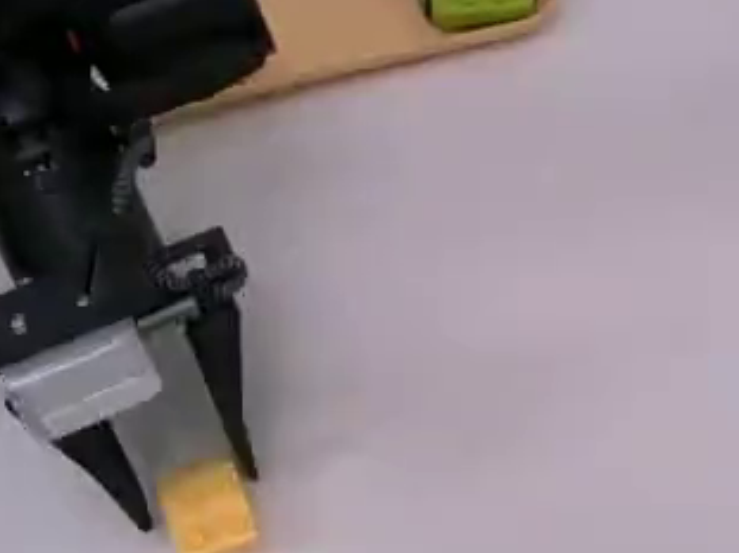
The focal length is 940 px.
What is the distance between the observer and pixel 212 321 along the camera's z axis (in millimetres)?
351

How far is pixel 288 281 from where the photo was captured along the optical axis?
44.5 centimetres

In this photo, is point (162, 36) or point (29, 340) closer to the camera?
point (29, 340)

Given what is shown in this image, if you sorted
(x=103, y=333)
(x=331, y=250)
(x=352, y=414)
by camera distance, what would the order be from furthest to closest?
(x=331, y=250)
(x=352, y=414)
(x=103, y=333)

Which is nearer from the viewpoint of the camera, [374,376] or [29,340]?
[29,340]

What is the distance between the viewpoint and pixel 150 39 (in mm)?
324

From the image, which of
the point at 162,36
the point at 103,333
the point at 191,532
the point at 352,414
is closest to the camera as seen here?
the point at 103,333

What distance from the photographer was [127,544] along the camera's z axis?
1.259ft

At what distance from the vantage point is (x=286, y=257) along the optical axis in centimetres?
45.1

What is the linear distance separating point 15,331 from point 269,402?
0.135 metres

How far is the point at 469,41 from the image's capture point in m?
0.507

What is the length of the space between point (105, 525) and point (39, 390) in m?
0.108

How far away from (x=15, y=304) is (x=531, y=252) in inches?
9.32

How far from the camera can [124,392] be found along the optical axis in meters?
0.311

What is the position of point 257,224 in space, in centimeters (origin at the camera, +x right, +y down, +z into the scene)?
(-5.3, -2.5, 46.3)

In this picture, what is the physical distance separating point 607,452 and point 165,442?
0.191 metres

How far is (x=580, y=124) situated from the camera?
1.595 ft

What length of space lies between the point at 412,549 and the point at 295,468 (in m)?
0.061

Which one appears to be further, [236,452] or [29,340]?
[236,452]

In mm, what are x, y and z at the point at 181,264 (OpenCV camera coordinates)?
(-68, -4, 348)

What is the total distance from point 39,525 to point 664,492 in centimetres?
26.3

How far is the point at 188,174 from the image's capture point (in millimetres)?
480

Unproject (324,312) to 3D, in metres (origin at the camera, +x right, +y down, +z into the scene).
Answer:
(-0.020, 0.017, 0.436)
